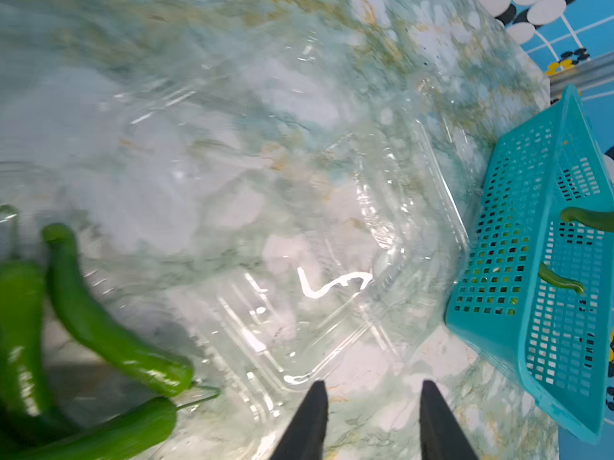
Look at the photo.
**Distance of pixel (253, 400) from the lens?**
Roughly 0.233 m.

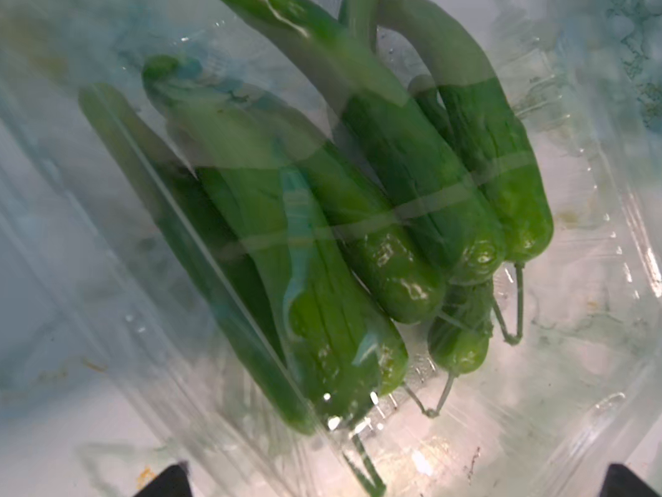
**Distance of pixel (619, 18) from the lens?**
Roughly 0.191 m.

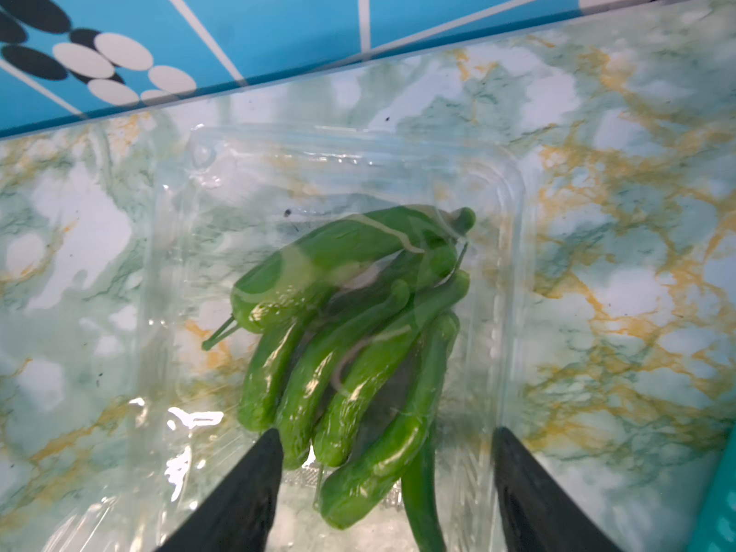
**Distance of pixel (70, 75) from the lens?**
Roughly 0.190 m.

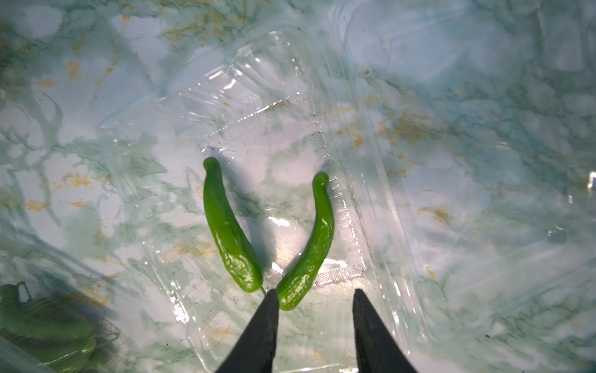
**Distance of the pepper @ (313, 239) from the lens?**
Roughly 0.155 m.

